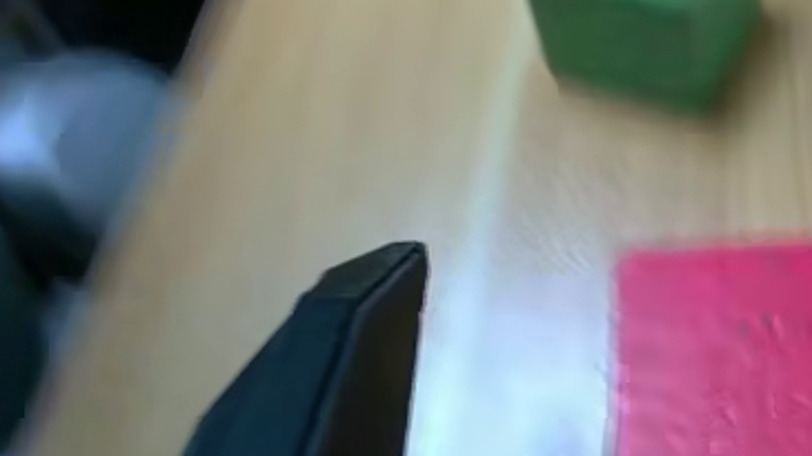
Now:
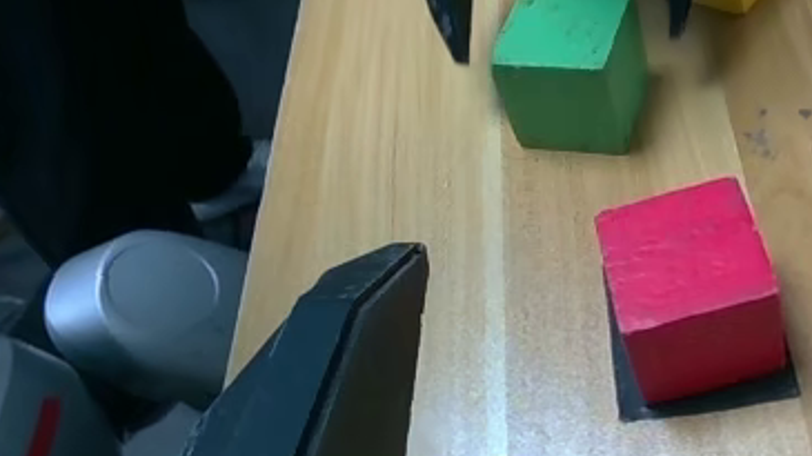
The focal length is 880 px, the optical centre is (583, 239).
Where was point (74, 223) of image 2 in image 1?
[89, 10]
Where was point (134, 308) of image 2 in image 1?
[84, 150]
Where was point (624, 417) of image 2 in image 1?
out of view
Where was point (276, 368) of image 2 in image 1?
on the gripper
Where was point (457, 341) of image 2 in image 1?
hidden
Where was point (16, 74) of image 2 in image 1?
out of view
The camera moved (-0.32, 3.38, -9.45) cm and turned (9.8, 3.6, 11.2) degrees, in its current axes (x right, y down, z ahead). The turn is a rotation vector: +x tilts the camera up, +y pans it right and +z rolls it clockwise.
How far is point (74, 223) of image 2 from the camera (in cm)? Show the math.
Same point in image 1: (89, 10)
Lens distortion: small
Corrected for the turn = (89, 10) rotated by (-9.8, -3.6, -11.2) degrees = (3, 265)
Parallax in x = 3 - 74 = -71 px
Pixels from centre = 3 - 583 = -580 px
Depth = (focal length * move right - pixels from centre * move ahead) / parallax = (880 * (-0.32) - (-580) * (-9.45)) / (-71) = (-281.6 - 5481) / (-71) = -5762.6 / (-71) = 81.2 cm
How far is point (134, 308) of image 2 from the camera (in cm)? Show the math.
Same point in image 1: (84, 150)
Lens distortion: small
Corrected for the turn = (84, 150) rotated by (-9.8, -3.6, -11.2) degrees = (11, 408)
Parallax in x = 11 - 134 = -123 px
Pixels from centre = 11 - 583 = -572 px
Depth = (focal length * move right - pixels from centre * move ahead) / parallax = (880 * (-0.32) - (-572) * (-9.45)) / (-123) = (-281.6 - 5405.4) / (-123) = -5687 / (-123) = 46.2 cm
